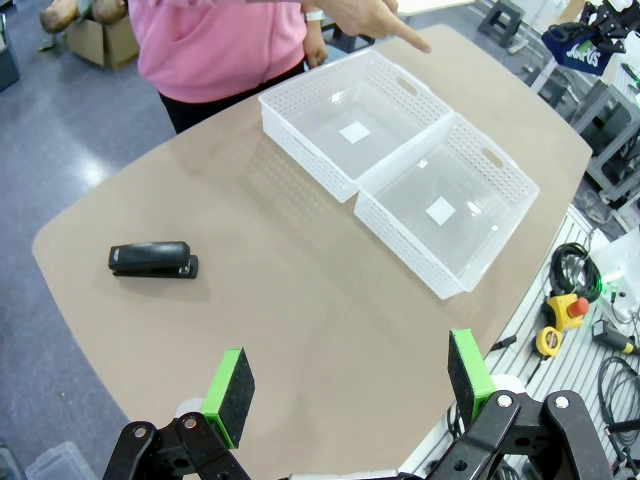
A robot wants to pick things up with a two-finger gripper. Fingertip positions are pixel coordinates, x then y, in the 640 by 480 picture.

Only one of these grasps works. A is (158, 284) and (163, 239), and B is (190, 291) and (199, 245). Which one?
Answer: A

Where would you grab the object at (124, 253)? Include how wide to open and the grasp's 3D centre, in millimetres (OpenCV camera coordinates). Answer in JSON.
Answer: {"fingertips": [[149, 284], [161, 240]], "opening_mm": 63, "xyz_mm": [-217, 20, 440]}

